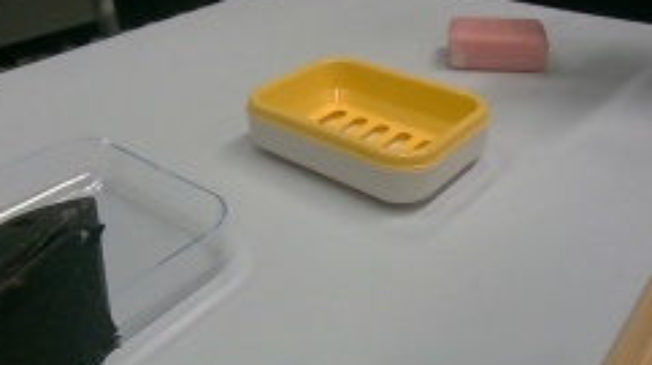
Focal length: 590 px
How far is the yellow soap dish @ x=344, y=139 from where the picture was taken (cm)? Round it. 31 cm
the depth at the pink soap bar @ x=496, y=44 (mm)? 459 mm
